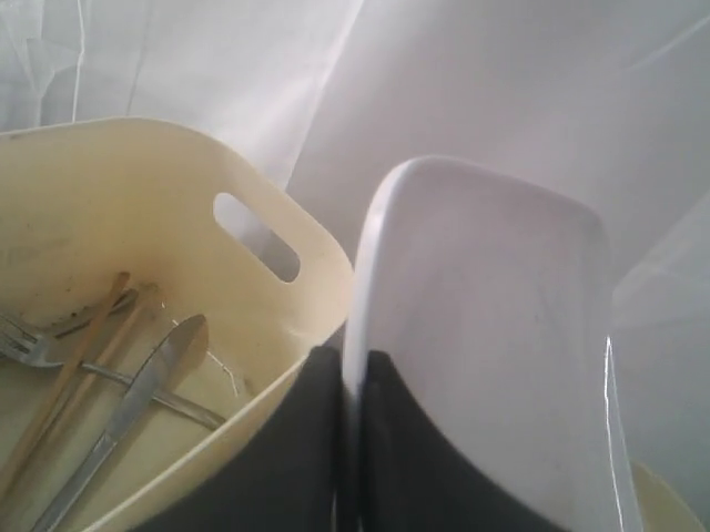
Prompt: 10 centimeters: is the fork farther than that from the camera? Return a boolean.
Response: True

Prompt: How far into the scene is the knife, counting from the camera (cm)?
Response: 34.0 centimeters

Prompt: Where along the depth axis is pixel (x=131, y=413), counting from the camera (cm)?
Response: 32.9 centimeters

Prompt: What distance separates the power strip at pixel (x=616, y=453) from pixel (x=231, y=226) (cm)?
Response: This image doesn't seem to have a power strip in it.

